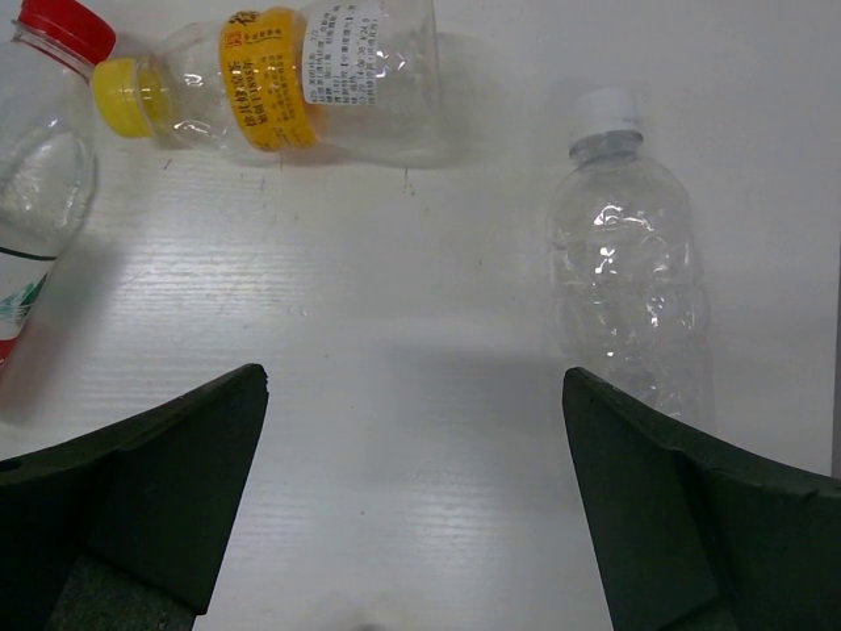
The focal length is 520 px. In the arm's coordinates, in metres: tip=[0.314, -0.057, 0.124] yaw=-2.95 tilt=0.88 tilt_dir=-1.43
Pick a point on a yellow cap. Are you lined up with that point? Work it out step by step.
Yellow cap: at (118, 97)
Going straight down, the gripper lands at: (407, 351)
Error right in the image ≈ -0.121 m
Error up in the image ≈ 0.108 m
Image right, in the arm's axes = (cos(yaw), sin(yaw)) = (cos(-2.95), sin(-2.95)) = (-0.982, -0.190)
Image up, in the arm's axes = (-sin(yaw), cos(yaw)) = (0.190, -0.982)
Move = error right · image right + error up · image up = -0.121 · (-0.982, -0.190) + 0.108 · (0.190, -0.982) = (0.139, -0.083) m
New position = tip + move = (0.314, -0.057) + (0.139, -0.083) = (0.453, -0.140) m
Distance to move = √(0.139² + (-0.083)²) = 0.162 m
Lined up (within 0.02 m)? 0.162 ≥ 0.02, so no
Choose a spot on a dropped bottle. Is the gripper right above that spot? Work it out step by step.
Dropped bottle: at (632, 309)
Going straight down, the gripper lands at: (407, 351)
Error right in the image ≈ 0.111 m
Error up in the image ≈ 0.021 m
Image right, in the arm's axes = (cos(yaw), sin(yaw)) = (cos(-2.95), sin(-2.95)) = (-0.982, -0.190)
Image up, in the arm's axes = (-sin(yaw), cos(yaw)) = (0.190, -0.982)
Move = error right · image right + error up · image up = 0.111 · (-0.982, -0.190) + 0.021 · (0.190, -0.982) = (-0.105, -0.042) m
New position = tip + move = (0.314, -0.057) + (-0.105, -0.042) = (0.209, -0.099) m
Distance to move = √((-0.105)² + (-0.042)²) = 0.113 m
Lined up (within 0.02 m)? 0.113 ≥ 0.02, so no
